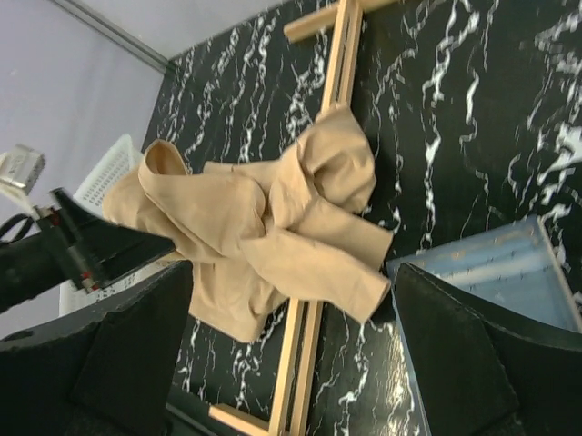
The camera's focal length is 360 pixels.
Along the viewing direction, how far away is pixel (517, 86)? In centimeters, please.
35.7
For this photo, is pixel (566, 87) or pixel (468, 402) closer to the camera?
pixel (468, 402)
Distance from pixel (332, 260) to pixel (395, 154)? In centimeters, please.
15.4
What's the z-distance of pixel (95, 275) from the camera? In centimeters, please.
32.3
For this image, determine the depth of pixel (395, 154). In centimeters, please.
42.5
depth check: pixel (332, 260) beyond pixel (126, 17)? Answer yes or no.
No.
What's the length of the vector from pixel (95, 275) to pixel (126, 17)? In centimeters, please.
71.5
